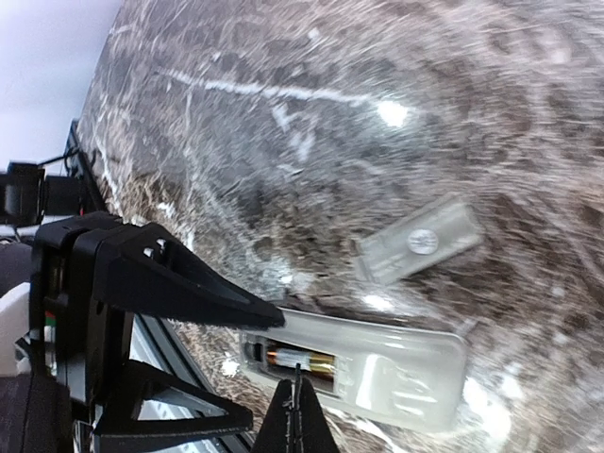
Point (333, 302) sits 169 mm from the camera.
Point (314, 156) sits 175 mm from the camera.
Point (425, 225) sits 138 mm from the camera.
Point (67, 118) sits 492 mm from the camera.
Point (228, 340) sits 221 mm from the camera.
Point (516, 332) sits 112 mm from the camera.
